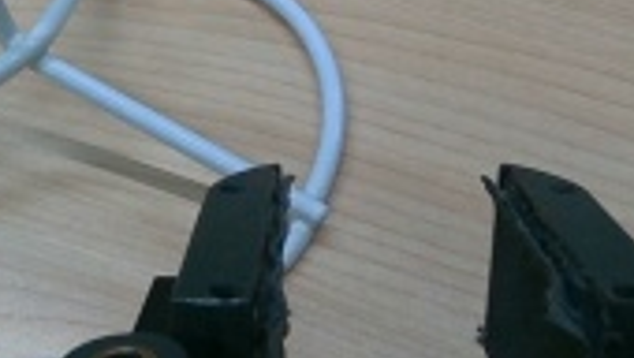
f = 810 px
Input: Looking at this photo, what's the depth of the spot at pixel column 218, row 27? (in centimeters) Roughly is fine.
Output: ~22 cm
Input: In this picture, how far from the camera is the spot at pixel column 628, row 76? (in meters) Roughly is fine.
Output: ~0.20 m
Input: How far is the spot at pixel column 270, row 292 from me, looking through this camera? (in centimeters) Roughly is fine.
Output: ~8 cm
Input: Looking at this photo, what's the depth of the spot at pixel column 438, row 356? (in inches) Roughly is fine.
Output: ~6 in
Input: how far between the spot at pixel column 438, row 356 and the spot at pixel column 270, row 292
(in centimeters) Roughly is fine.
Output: ~9 cm
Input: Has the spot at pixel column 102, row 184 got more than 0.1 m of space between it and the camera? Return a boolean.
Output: true
